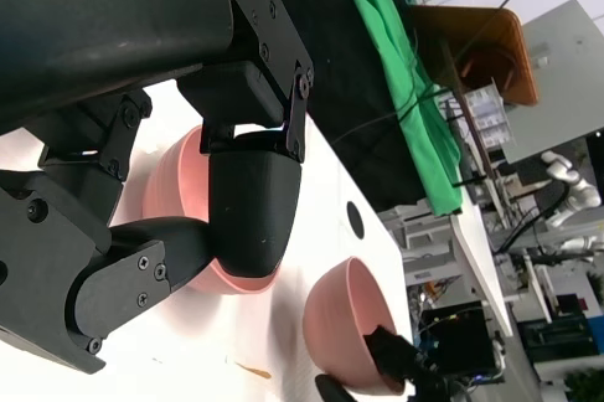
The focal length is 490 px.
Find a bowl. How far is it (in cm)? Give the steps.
Location: (347, 307)
Edges: (331, 269), (366, 392)
Size in pixels = √((366 − 331)² + (392 − 269)²) = 128 px
Physical size ≈ 10.1 cm
Depth = focal length × physical size / size in pixels = 490 × 10.1 / 128 = 38.7 cm
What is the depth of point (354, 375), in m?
0.381
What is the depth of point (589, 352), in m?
3.420
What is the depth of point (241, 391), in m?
0.355
